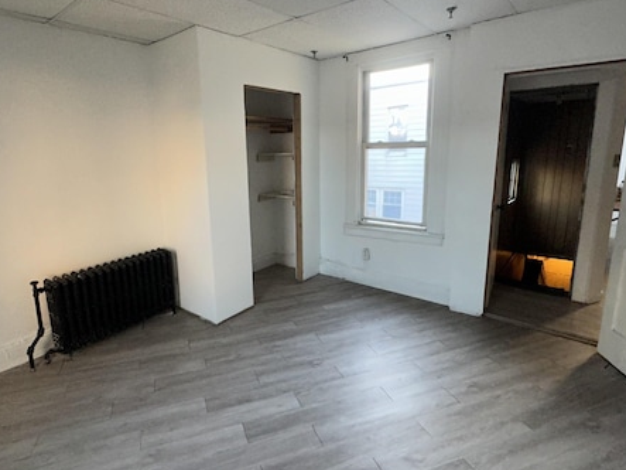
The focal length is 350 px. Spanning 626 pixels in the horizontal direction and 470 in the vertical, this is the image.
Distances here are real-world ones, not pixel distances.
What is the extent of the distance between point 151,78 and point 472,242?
10.7 feet

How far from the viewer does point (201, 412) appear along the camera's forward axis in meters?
2.09

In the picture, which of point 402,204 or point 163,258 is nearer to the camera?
point 163,258

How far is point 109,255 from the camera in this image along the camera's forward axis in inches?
116

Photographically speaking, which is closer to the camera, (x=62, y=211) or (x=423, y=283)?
(x=62, y=211)

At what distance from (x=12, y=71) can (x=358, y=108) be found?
9.91ft

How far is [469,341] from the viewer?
2.93 metres

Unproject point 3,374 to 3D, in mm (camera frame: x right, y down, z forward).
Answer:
(-2253, 1003, 2372)

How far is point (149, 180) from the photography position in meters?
3.12

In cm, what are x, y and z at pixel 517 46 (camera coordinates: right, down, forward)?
(155, -146, 272)

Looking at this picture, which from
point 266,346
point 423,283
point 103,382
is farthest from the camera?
point 423,283

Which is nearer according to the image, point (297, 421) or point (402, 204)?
point (297, 421)

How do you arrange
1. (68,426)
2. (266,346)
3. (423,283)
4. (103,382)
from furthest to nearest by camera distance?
1. (423,283)
2. (266,346)
3. (103,382)
4. (68,426)

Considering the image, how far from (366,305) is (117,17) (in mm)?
3219

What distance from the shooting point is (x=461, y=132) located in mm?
3136

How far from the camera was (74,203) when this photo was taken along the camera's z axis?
8.69 feet

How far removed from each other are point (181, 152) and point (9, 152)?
1.21m

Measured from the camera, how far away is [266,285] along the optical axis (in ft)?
13.3

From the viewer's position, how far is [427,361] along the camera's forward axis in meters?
2.65

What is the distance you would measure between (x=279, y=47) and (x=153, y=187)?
1.82m

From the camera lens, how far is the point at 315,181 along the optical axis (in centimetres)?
411

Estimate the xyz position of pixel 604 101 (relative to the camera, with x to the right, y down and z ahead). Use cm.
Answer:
(257, -121, 326)

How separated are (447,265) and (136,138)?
3.17 metres
